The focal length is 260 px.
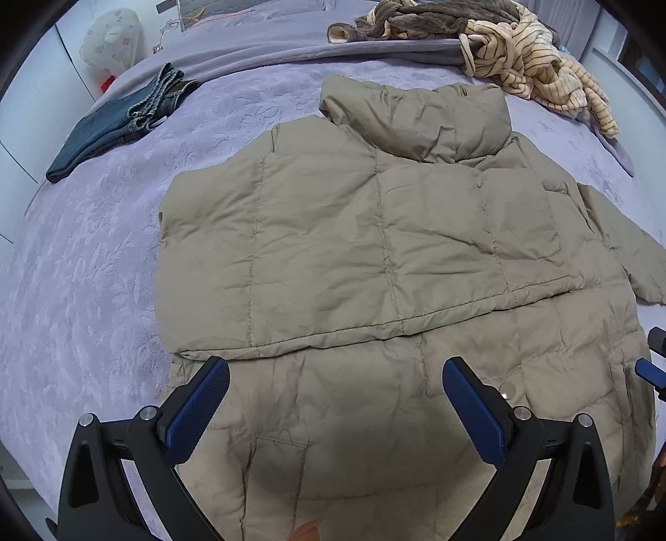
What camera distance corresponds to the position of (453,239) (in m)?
0.184

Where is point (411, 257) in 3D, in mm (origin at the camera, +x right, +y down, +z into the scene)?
(54, -19, 179)

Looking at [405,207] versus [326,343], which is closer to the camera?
[326,343]

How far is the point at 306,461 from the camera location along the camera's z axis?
136 mm

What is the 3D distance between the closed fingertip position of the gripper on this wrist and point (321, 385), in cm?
4.1

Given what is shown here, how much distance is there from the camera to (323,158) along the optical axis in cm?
20.7

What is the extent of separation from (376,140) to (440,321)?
0.181 m

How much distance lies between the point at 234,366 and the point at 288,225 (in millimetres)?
108

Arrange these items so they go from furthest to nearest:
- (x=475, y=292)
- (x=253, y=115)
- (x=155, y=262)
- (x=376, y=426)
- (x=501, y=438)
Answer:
(x=253, y=115)
(x=155, y=262)
(x=475, y=292)
(x=376, y=426)
(x=501, y=438)

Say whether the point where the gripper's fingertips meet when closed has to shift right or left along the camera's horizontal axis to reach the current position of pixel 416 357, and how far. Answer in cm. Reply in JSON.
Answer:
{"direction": "right", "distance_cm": 5.5}

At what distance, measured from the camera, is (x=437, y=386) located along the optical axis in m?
0.154

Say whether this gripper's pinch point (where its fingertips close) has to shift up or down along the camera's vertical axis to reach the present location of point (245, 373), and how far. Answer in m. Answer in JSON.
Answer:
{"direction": "down", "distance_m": 0.026}

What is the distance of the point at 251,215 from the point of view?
184mm

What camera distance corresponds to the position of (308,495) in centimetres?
12.6

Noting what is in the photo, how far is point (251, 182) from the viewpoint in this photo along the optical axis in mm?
190

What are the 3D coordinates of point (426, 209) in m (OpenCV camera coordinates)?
(0.073, -0.061, 0.192)

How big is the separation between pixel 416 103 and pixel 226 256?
0.244 m

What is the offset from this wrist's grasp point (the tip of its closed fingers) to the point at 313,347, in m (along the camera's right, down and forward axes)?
(-0.015, 0.007, 0.035)

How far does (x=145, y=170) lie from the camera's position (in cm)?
24.3

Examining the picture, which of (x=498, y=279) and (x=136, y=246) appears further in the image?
(x=136, y=246)

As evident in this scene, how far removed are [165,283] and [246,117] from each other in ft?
0.828

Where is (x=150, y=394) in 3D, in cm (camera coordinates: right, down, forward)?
(-16.3, 9.7, 16.6)

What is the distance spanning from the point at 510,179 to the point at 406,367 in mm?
214

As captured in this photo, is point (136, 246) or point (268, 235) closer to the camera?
point (268, 235)

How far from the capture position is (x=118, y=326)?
0.184 meters

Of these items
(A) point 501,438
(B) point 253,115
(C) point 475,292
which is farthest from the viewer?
(B) point 253,115

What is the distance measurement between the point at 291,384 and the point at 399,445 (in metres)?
0.081
